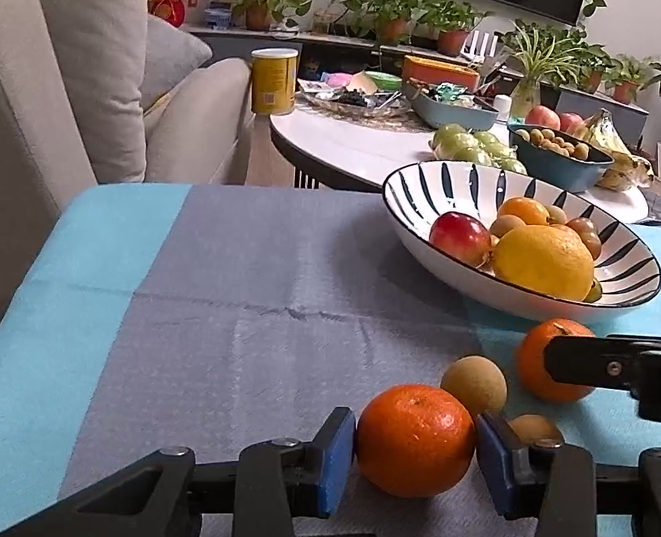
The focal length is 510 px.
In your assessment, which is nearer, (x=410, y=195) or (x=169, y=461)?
(x=169, y=461)

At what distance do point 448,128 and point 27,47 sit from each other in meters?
0.637

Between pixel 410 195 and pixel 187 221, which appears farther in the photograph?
pixel 410 195

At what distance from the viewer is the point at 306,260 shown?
0.280m

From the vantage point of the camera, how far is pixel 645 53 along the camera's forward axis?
2.540 meters

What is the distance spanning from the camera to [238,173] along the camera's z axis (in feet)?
3.508

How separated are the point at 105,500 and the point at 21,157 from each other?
1.224ft

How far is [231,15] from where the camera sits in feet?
6.916

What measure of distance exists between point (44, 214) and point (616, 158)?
88.2cm

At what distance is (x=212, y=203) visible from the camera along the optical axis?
32.3cm

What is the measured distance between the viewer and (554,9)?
7.660ft

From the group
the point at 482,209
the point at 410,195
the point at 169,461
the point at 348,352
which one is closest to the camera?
the point at 169,461

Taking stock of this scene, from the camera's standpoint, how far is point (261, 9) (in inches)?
81.23

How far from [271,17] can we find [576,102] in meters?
1.655

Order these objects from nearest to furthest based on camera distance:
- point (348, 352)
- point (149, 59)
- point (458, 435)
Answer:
point (458, 435), point (348, 352), point (149, 59)

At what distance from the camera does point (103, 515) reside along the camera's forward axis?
0.069 metres

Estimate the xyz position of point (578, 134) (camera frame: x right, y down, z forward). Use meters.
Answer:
(0.509, -0.291, 0.950)

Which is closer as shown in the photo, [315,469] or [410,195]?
[315,469]

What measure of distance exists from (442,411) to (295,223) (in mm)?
198

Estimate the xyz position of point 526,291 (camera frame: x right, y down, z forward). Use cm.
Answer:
(8.7, 1.0, 21.6)

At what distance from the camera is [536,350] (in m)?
0.196

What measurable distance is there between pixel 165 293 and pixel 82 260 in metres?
0.058

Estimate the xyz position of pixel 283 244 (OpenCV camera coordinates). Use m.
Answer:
(-0.027, -0.014, 0.292)
